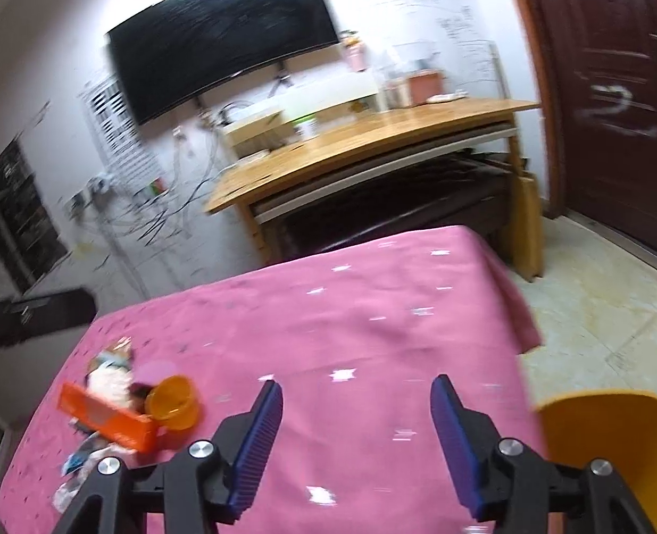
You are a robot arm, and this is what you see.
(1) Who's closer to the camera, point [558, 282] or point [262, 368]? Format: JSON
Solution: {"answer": "point [262, 368]"}
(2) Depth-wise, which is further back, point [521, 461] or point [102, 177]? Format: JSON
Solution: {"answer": "point [102, 177]"}
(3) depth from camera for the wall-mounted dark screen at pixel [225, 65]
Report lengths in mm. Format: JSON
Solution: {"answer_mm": 1170}
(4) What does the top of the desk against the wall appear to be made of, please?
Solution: It appears to be made of wood.
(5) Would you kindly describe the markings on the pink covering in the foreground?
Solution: It is pink with small, scattered whitish or silvery marks.
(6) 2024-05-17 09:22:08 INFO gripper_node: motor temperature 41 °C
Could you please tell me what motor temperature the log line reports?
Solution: 41 °C
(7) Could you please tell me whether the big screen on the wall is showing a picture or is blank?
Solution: The screen is blank and dark.
